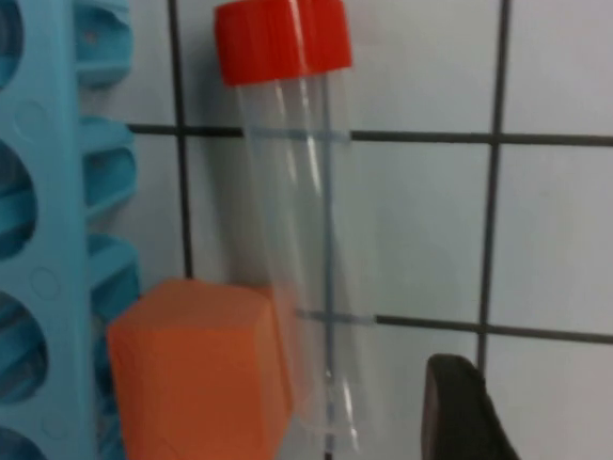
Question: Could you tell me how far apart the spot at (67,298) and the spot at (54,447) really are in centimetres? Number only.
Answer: 3.5

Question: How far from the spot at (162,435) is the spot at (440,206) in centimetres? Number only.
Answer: 9.0

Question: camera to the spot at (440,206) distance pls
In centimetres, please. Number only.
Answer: 16.9

